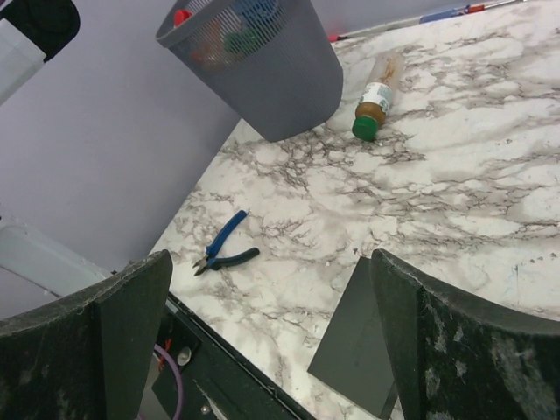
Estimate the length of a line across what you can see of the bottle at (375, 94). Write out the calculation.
True size: about 5.2 cm
Edges: (364, 90), (392, 101)
Size in the image = sqrt((392 - 364)^2 + (101 - 90)^2) = 30 px
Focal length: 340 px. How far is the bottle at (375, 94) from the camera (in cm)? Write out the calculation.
Depth = focal length * true size / size in the image = 340 * 5.2 / 30 = 58.9 cm
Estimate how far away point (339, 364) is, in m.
0.39
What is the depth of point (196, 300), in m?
0.63
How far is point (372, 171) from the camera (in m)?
0.55
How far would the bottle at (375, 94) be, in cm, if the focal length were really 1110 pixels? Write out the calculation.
Depth = focal length * true size / size in the image = 1110 * 5.2 / 30 = 192.4 cm
